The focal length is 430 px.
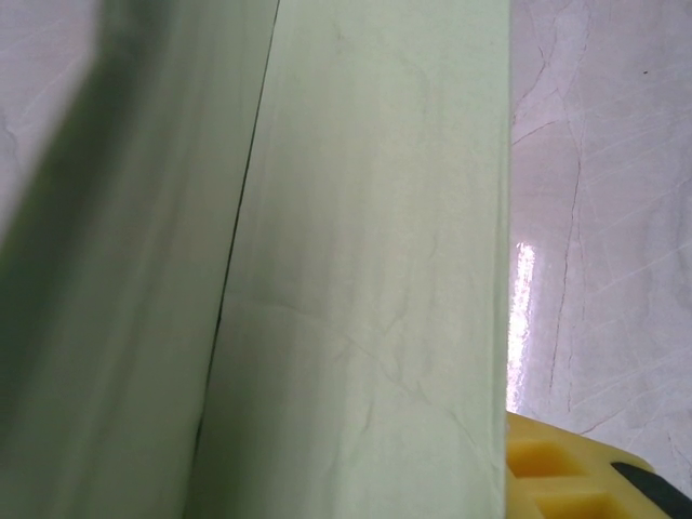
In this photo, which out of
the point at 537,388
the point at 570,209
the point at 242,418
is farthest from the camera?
the point at 570,209

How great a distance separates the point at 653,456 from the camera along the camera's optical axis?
0.490ft

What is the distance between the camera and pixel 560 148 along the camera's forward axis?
7.12 inches

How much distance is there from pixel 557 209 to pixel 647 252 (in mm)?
40

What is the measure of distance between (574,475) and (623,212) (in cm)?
15.1

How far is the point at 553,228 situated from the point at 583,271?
20 millimetres

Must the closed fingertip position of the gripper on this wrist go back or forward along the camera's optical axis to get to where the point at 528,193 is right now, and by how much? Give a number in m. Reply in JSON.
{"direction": "forward", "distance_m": 0.081}

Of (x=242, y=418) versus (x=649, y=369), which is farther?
(x=649, y=369)

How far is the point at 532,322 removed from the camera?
0.160 m

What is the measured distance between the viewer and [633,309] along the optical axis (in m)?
0.164

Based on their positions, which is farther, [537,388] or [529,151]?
[529,151]

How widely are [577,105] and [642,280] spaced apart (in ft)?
0.266

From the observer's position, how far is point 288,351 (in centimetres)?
6.8

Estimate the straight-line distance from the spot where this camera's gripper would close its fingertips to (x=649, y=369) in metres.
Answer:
0.132

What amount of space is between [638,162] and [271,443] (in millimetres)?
196

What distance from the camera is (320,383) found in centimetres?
6.5

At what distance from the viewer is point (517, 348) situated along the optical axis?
0.156 m

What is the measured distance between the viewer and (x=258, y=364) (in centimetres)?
6.7

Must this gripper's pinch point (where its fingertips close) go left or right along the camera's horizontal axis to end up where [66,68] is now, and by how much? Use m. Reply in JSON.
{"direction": "left", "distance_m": 0.115}

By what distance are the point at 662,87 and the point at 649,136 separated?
0.029 meters

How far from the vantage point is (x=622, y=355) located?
0.159 meters

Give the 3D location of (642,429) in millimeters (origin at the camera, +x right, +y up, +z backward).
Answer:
(109, -61, -152)

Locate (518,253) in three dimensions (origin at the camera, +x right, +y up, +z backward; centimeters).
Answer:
(7.0, 0.3, -16.6)

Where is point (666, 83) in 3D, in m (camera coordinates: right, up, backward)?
(0.151, 0.082, -0.194)

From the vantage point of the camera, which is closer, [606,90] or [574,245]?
[574,245]

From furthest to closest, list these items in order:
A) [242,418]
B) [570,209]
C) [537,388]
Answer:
[570,209], [537,388], [242,418]

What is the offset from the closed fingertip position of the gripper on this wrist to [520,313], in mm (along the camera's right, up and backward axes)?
(68, 15, -67)
